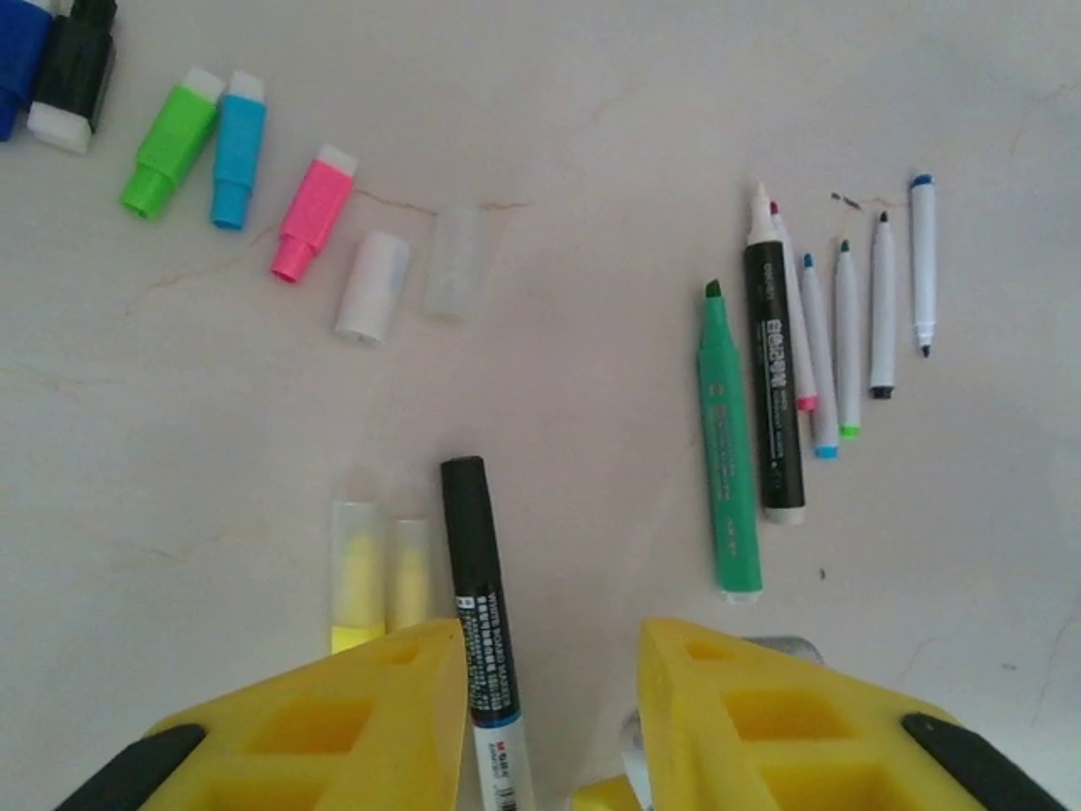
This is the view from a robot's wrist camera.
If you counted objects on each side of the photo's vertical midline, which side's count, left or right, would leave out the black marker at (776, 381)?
left

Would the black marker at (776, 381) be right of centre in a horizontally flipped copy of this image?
no

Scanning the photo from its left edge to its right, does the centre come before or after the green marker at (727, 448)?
before

